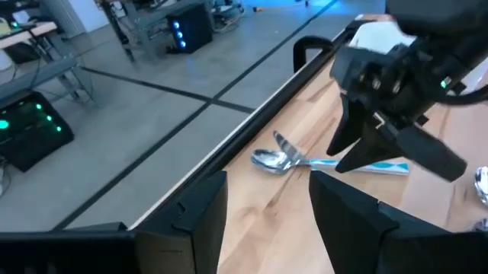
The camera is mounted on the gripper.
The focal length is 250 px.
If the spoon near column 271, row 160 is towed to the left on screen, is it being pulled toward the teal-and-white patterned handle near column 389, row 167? no
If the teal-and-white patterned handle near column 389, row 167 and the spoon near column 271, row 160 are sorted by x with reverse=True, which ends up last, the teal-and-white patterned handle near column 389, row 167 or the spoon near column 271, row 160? the spoon
